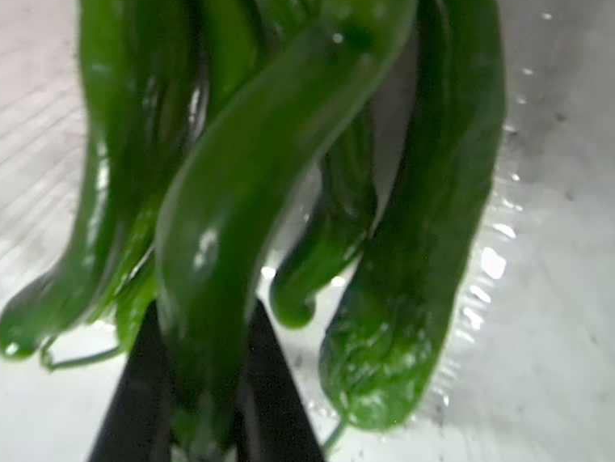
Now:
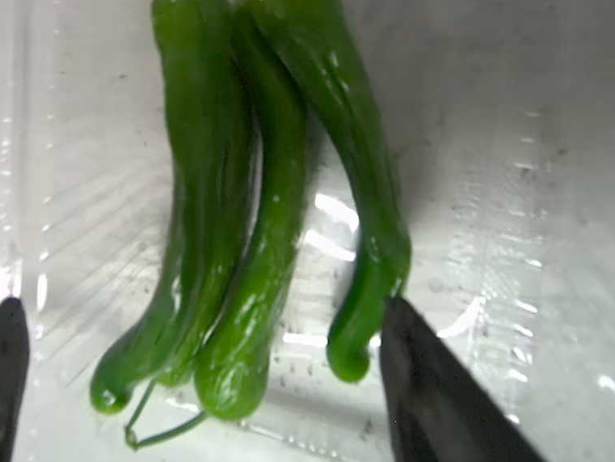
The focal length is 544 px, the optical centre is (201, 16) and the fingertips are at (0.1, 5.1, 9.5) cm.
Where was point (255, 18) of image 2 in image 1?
out of view
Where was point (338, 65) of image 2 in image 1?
out of view
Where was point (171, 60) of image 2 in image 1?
out of view
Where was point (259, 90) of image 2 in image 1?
[209, 16]
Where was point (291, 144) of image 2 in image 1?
[243, 82]
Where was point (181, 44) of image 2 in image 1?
out of view
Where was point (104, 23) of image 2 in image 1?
out of view
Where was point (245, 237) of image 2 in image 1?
[180, 184]
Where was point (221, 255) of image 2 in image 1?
[150, 199]
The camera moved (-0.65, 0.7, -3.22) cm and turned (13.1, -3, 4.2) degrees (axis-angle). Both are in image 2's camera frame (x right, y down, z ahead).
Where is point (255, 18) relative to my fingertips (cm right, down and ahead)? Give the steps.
In image 1: out of view, so can't triangulate
Depth by eye: about 13.0 cm
Right of the camera = (x - centre x) * depth / focal length = (255 - 201) * 13.0 / 544 = 1.3 cm
Down from the camera = (y - centre y) * depth / focal length = (18 - 16) * 13.0 / 544 = 0.0 cm
Offset = (right, down, depth) - fingertips = (1.3, 0.0, 13.0) - (0.1, 5.1, 9.5) = (1.2, -5.1, 3.5) cm
Would closing now pinch that exact spot? no
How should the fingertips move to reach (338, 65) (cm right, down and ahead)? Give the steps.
In image 1: out of view, so can't triangulate
Depth by eye: about 12.3 cm
Right of the camera = (x - centre x) * depth / focal length = (338 - 201) * 12.3 / 544 = 3.1 cm
Down from the camera = (y - centre y) * depth / focal length = (65 - 16) * 12.3 / 544 = 1.1 cm
Offset = (right, down, depth) - fingertips = (3.1, 1.1, 12.3) - (0.1, 5.1, 9.5) = (3.0, -4.0, 2.8) cm
Would closing now pinch that exact spot? no
